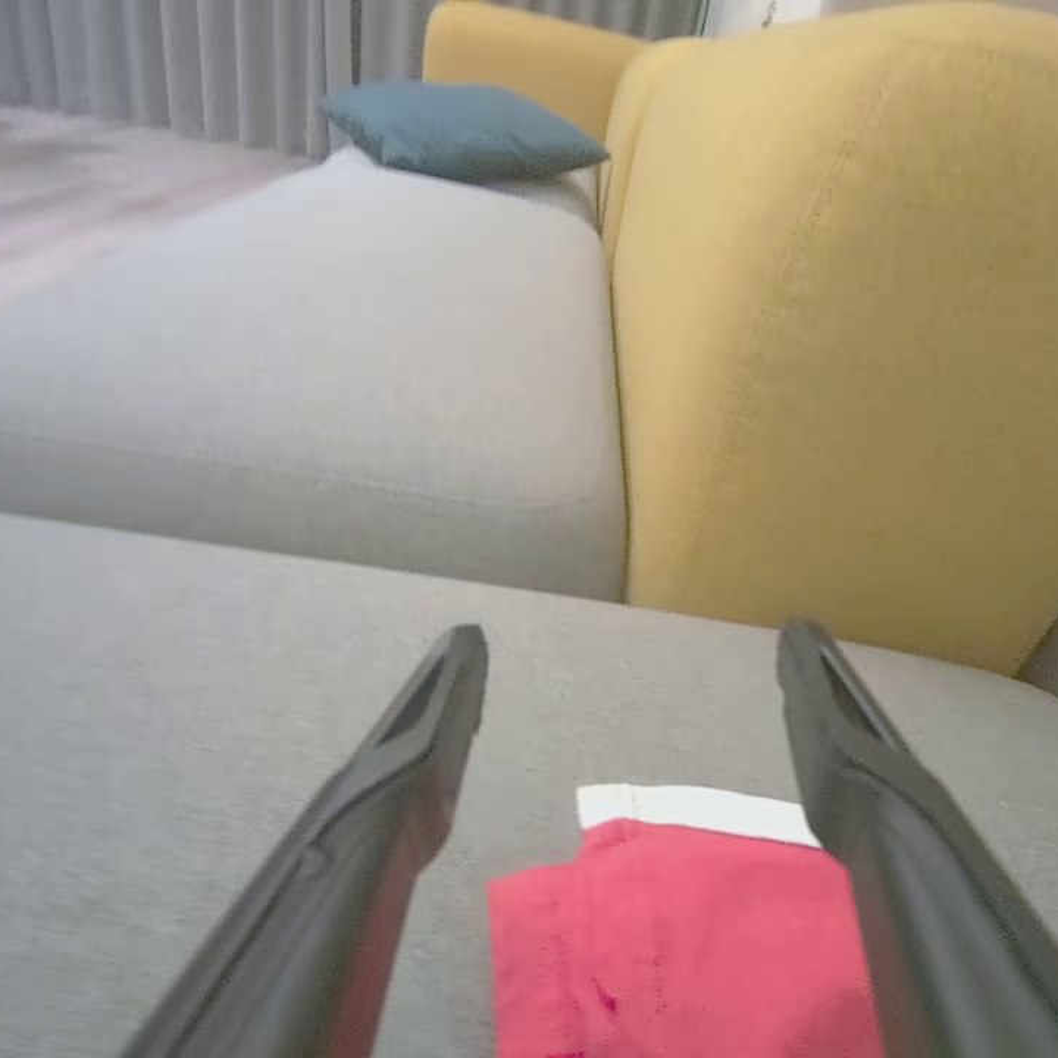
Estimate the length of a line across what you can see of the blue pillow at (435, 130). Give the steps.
Actual size ≈ 51.4 cm
Edges: (337, 126), (593, 138)
Size in pixels = sqrt((593 - 337)^2 + (138 - 126)^2) = 256 px
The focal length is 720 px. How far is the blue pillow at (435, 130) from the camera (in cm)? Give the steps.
Distance from the camera = focal length * actual size / size in pixels = 720 * 51.4 / 256 = 144.6 cm
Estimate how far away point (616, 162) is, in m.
1.469
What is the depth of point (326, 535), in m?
0.499
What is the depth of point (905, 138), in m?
0.349
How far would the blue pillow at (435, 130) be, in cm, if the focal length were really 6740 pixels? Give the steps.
Distance from the camera = focal length * actual size / size in pixels = 6740 * 51.4 / 256 = 1353.3 cm
